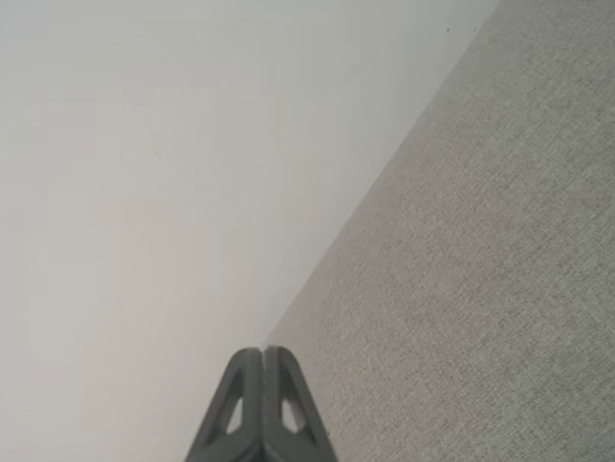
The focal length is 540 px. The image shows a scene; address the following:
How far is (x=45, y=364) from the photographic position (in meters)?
0.641

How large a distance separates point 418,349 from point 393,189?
0.143 meters

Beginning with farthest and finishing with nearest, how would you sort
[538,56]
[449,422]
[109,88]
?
[109,88], [538,56], [449,422]

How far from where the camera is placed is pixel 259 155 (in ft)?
1.868

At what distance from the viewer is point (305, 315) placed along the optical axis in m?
0.420

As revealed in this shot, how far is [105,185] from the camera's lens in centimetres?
56.6

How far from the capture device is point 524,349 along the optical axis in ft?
0.680

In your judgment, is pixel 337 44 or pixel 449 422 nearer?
pixel 449 422

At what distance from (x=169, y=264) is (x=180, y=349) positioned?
0.408ft

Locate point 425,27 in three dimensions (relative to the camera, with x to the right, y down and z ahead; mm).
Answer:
(115, -200, 557)

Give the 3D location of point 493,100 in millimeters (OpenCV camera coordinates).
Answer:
(101, -70, 309)

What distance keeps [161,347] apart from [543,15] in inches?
20.95

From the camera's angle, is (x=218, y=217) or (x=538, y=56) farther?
(x=218, y=217)

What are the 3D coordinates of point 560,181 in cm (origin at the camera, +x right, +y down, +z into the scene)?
(10.3, -2.0, 23.1)

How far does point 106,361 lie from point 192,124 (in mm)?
325

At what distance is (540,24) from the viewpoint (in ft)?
0.997

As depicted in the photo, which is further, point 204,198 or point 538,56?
point 204,198

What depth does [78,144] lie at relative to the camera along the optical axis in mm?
546

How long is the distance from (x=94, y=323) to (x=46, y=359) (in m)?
0.083

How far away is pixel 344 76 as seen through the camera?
1.861 feet

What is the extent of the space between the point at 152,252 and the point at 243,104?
19.3 cm

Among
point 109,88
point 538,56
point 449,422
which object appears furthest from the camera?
point 109,88

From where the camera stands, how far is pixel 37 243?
0.578m
